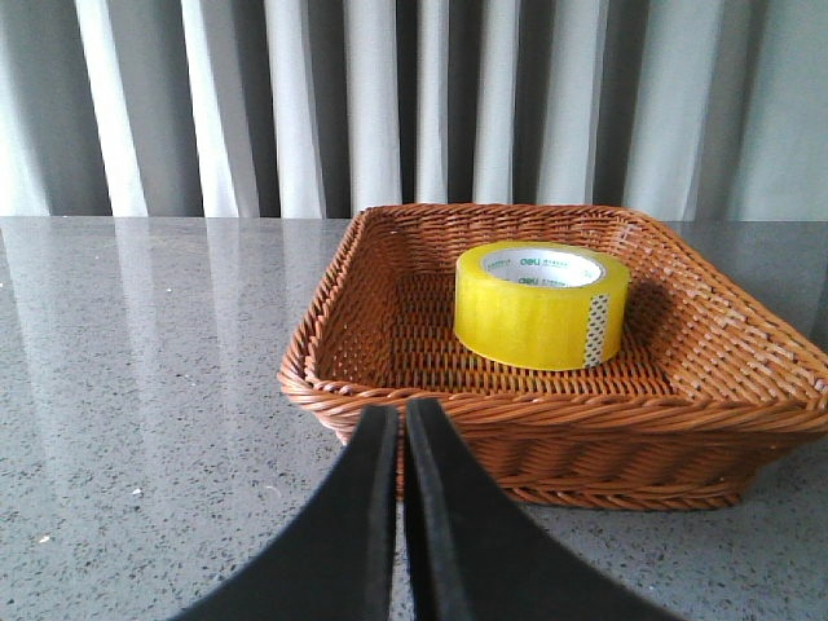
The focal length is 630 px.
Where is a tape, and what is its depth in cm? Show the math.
Position in the image: (538, 304)
Opposite edges: (456, 302), (623, 308)
Span in pixels = √((623 − 456)² + (308 − 302)²) = 167 px
True span ≈ 10.4 cm
Distance from the camera = focal length × true span / span in pixels = 630 × 10.4 / 167 = 39.2 cm
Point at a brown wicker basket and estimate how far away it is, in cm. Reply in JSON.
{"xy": [714, 387], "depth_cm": 33.8}
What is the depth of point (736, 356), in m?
0.331
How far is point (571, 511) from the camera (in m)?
0.288
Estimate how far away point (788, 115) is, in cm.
73.3
